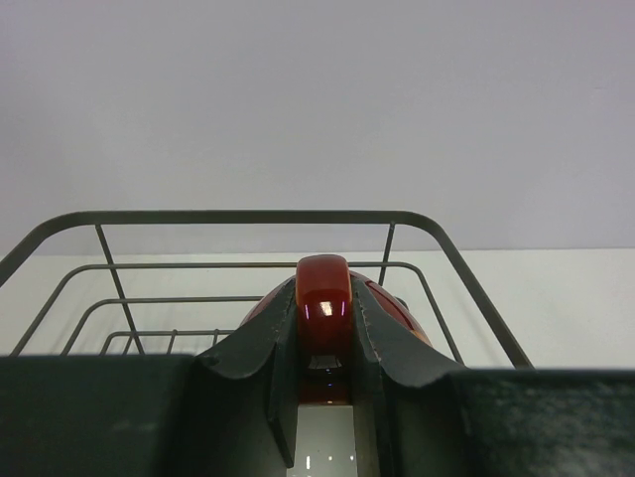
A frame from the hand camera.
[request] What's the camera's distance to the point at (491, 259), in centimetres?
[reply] Roughly 41.3 cm
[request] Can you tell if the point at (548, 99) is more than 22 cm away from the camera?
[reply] Yes
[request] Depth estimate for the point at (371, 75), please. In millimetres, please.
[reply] Roughly 312 mm
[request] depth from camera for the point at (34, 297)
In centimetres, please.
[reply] Roughly 33.9 cm
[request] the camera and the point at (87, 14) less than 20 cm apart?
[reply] No
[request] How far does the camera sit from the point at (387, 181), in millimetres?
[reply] Roughly 369 mm
